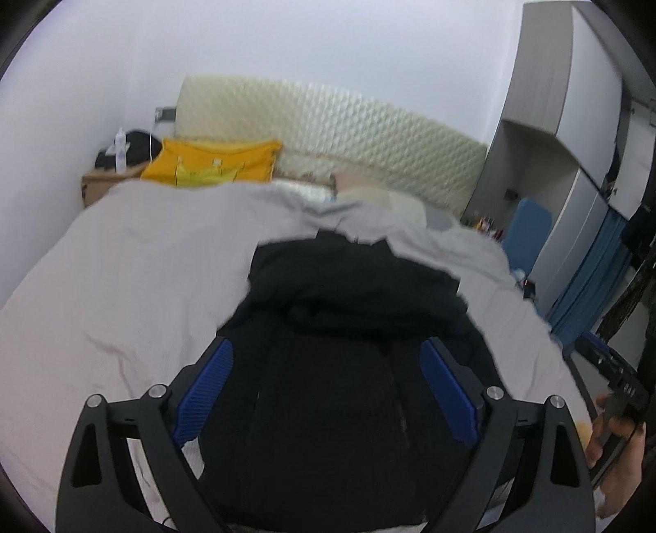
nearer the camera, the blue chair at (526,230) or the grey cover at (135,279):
the grey cover
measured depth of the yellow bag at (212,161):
949 mm
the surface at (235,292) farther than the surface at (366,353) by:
102 mm
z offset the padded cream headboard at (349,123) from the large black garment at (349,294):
634 mm
